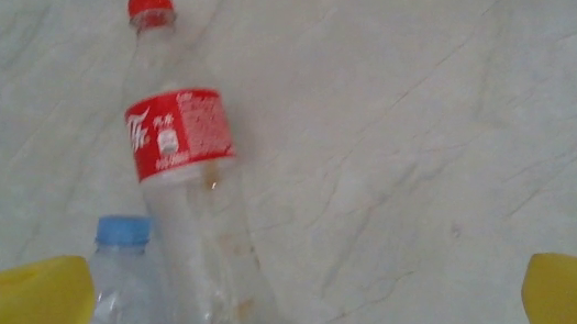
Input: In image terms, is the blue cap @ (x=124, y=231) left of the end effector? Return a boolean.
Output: True
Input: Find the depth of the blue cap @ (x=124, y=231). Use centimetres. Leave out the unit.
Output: 25.9
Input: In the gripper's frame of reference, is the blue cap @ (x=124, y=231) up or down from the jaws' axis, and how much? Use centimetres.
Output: down: 10.5
